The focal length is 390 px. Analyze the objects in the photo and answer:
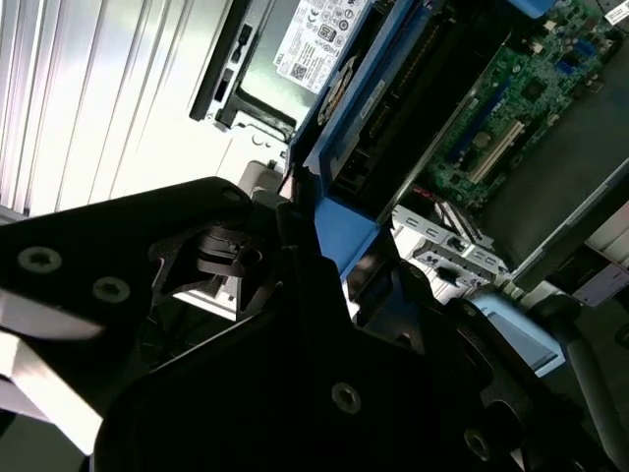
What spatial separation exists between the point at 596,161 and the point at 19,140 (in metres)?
0.657

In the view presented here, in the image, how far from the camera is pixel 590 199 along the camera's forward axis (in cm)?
33.8

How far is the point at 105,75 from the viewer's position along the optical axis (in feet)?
1.481

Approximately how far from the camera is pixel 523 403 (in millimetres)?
96

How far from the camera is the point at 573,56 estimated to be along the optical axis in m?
0.416

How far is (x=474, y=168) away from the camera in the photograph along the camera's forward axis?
0.476 metres

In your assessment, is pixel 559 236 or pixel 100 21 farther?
pixel 100 21

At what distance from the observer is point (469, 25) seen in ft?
0.383

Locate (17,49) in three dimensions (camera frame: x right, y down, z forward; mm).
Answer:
(-338, -211, 440)

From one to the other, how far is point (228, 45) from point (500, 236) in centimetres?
34.4

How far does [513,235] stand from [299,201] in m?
0.362

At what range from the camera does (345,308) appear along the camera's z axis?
0.281 feet

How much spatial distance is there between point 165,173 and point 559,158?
18.50 inches

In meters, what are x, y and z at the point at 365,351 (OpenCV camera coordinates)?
(0.010, 0.023, 0.077)

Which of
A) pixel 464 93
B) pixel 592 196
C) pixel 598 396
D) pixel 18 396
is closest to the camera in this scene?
pixel 18 396

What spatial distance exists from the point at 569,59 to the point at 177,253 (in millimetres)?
484

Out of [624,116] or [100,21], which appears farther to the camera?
[100,21]

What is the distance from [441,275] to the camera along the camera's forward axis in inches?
16.79

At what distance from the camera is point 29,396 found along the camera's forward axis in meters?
0.065

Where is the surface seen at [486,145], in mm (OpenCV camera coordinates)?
(207, -106, 462)

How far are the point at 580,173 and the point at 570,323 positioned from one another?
33.2 cm

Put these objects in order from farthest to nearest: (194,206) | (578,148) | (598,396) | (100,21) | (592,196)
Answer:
1. (598,396)
2. (100,21)
3. (578,148)
4. (592,196)
5. (194,206)

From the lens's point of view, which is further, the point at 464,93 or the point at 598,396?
the point at 598,396
